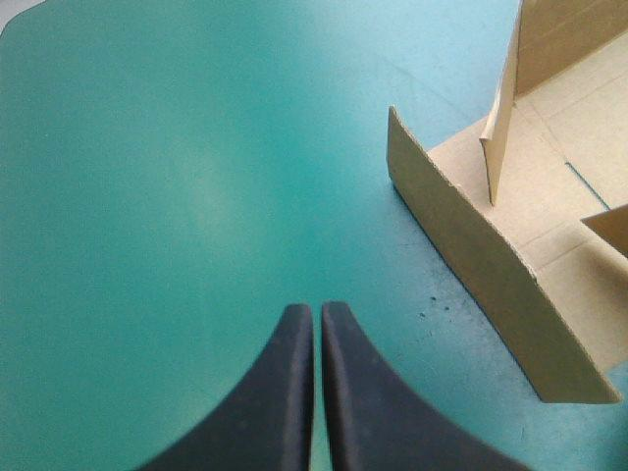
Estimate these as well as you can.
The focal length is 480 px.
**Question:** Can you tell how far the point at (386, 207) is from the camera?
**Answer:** approx. 354 millimetres

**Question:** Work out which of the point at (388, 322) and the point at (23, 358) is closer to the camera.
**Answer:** the point at (388, 322)

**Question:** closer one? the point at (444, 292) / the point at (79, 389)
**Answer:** the point at (444, 292)

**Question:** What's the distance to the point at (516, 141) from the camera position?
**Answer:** approx. 339 millimetres

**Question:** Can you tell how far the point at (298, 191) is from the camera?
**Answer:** approx. 377 millimetres

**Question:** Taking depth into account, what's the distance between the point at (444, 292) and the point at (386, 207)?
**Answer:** approx. 73 millimetres

